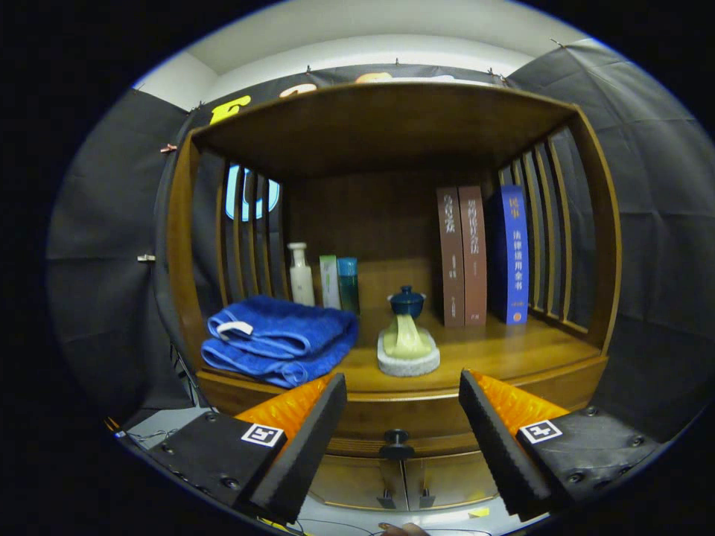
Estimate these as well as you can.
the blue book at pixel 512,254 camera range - 33.2 cm
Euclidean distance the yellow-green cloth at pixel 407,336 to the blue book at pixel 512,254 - 23.8 cm
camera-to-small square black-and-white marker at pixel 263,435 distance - 6.2 cm
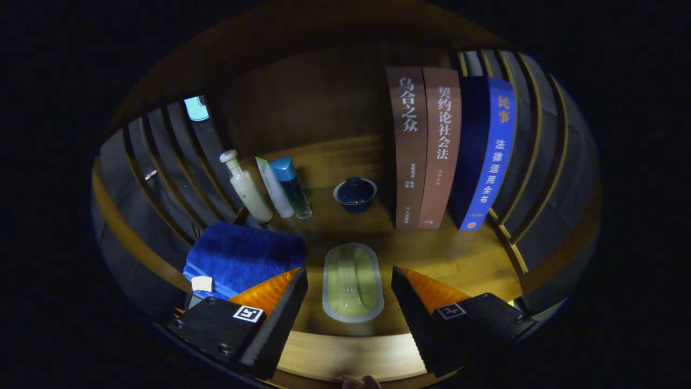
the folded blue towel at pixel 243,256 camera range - 19.9 cm
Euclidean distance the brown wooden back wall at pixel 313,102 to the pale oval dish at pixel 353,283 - 33.6 cm
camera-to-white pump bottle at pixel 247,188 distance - 28.6 cm
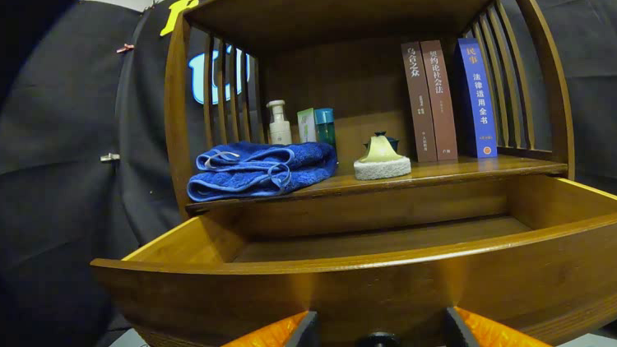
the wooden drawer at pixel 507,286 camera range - 10.2 cm
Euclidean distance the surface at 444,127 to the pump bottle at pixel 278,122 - 32.8 cm
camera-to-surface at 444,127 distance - 42.8 cm
